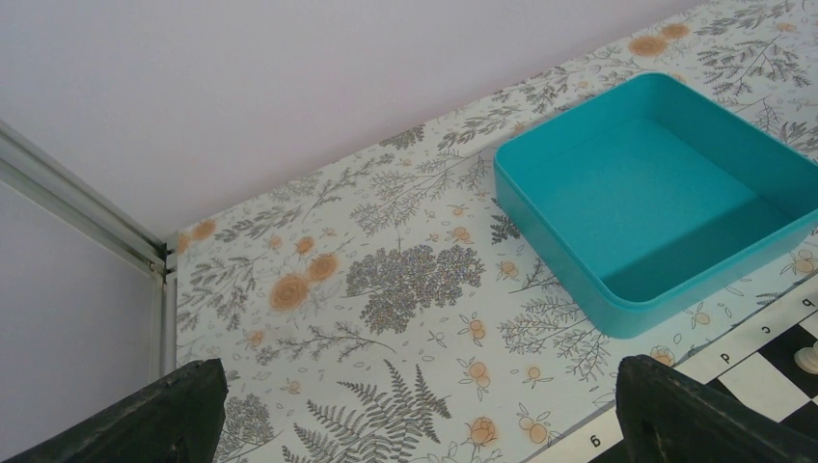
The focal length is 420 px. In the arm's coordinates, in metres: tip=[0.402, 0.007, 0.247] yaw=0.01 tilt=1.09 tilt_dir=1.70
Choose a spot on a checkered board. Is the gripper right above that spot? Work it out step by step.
Checkered board: pixel (745, 366)
Going straight down, the gripper lands: below the picture
Offset right in the picture ≈ 0.177 m
Offset up in the picture ≈ 0.067 m
Picture right, in the arm's axes = (cos(yaw), sin(yaw)) = (cos(0.01), sin(0.01)) = (1.000, 0.010)
Picture up, in the arm's axes = (-sin(yaw), cos(yaw)) = (-0.010, 1.000)
Move = offset right · picture right + offset up · picture up = 0.177 · (1.000, 0.010) + 0.067 · (-0.010, 1.000) = (0.176, 0.069) m
Goal = tip + move = (0.402, 0.007) + (0.176, 0.069) = (0.578, 0.076) m
Length of the move = √(0.176² + 0.069²) = 0.189 m
Lined up (within 0.02 m)? 0.189 ≥ 0.02, so no
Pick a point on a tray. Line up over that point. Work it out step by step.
Tray: pixel (657, 198)
Going straight down, the gripper lands: below the picture
Offset right in the picture ≈ 0.167 m
Offset up in the picture ≈ 0.217 m
Picture right, in the arm's axes = (cos(yaw), sin(yaw)) = (cos(0.01), sin(0.01)) = (1.000, 0.010)
Picture up, in the arm's axes = (-sin(yaw), cos(yaw)) = (-0.010, 1.000)
Move = offset right · picture right + offset up · picture up = 0.167 · (1.000, 0.010) + 0.217 · (-0.010, 1.000) = (0.165, 0.219) m
Goal = tip + move = (0.402, 0.007) + (0.165, 0.219) = (0.567, 0.226) m
Length of the move = √(0.165² + 0.219²) = 0.274 m
Lined up before the move (within 0.02 m)? 0.274 ≥ 0.02, so no
